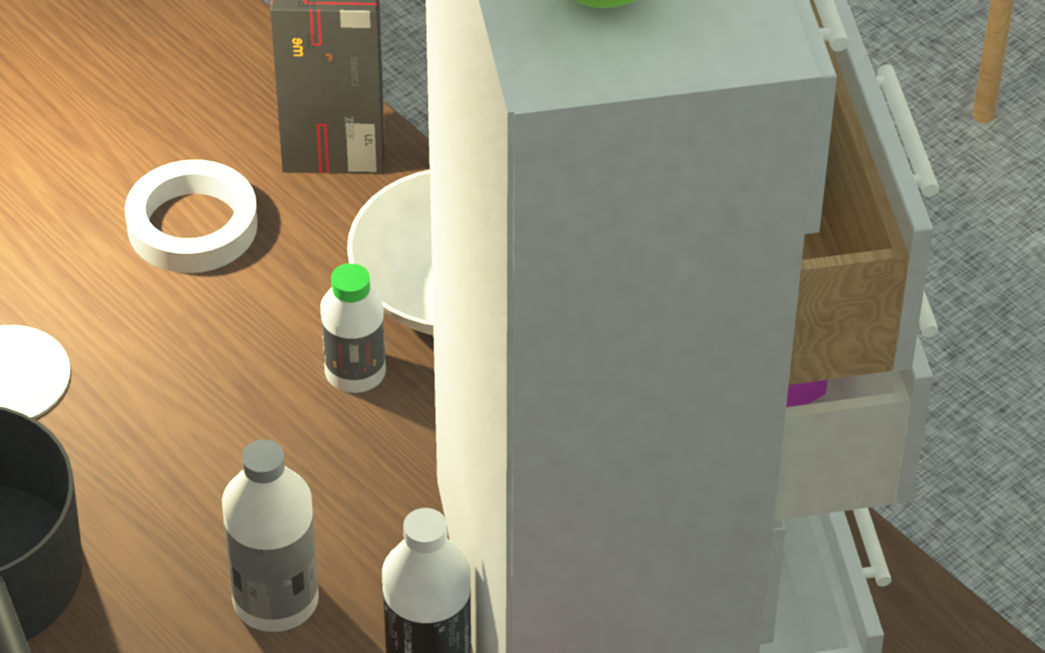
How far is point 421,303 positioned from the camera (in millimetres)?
2494

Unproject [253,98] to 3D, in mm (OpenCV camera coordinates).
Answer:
(-235, -199, 2661)

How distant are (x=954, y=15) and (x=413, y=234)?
1591 millimetres

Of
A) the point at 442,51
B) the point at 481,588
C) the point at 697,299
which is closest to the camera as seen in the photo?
the point at 697,299

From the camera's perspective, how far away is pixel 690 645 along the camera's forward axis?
206.6 centimetres

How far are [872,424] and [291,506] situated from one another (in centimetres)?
46.7

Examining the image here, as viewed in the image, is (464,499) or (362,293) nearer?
(464,499)

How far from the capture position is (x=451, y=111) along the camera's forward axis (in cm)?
193.8

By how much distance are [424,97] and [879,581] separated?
1.73 meters

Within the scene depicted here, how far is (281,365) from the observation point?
2.45 meters

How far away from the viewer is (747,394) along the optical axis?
1880mm

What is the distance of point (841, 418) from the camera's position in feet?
6.33

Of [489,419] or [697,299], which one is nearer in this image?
[697,299]

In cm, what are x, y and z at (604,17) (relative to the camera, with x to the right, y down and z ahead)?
(4.6, -17.4, 172.0)

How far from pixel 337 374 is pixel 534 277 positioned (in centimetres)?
67.8

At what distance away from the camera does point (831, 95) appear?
1711 millimetres

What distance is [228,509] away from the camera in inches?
86.60

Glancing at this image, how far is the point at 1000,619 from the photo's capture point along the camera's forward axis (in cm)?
228.8

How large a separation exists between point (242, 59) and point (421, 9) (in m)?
1.27

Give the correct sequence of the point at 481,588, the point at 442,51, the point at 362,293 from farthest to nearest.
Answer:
1. the point at 362,293
2. the point at 481,588
3. the point at 442,51

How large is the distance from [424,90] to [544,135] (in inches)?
85.79

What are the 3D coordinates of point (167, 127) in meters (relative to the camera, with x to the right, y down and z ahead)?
(-0.307, -0.172, 2.636)
